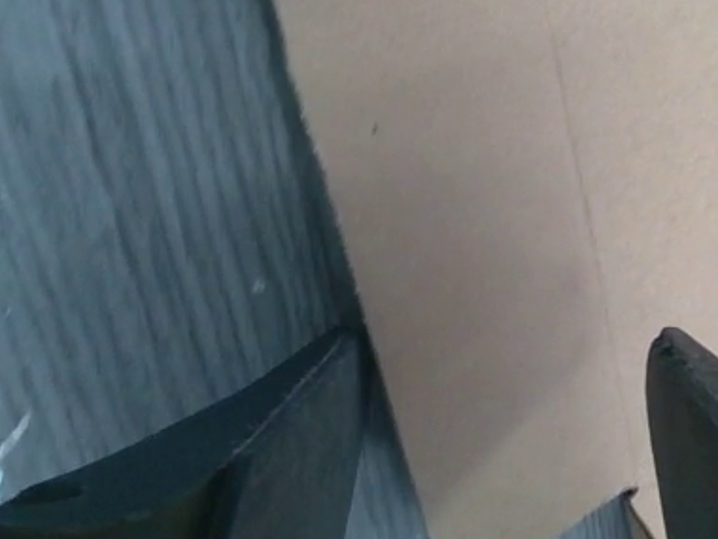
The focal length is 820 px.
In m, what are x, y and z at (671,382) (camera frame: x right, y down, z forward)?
(0.046, 0.017, 0.114)

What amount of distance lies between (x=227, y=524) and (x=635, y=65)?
129mm

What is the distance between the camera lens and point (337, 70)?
14.5cm

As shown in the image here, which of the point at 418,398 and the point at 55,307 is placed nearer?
the point at 55,307

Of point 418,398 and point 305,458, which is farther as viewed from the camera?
point 418,398

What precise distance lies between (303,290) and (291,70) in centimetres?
3.8

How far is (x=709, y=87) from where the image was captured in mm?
173

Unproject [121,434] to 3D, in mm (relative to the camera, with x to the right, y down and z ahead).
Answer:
(-38, 27, 145)

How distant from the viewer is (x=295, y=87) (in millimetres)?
143

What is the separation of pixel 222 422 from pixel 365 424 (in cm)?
6.1

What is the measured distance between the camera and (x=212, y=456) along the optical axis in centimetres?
9.1

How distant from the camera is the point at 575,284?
0.171 meters

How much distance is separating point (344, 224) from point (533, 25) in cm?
5.4

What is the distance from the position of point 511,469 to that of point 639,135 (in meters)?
0.077

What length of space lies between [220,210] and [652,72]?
95 millimetres

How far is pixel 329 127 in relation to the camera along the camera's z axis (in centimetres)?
14.6

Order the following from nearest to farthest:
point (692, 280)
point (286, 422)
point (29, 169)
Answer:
point (286, 422), point (29, 169), point (692, 280)

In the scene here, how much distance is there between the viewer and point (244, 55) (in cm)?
13.9

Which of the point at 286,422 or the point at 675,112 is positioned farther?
the point at 675,112

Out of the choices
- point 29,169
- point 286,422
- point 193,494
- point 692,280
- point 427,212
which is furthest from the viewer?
point 692,280

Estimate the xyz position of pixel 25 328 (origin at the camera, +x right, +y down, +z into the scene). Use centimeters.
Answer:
(-5.0, 0.9, 13.7)

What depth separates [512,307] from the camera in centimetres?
16.6

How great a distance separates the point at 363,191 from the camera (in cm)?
15.1
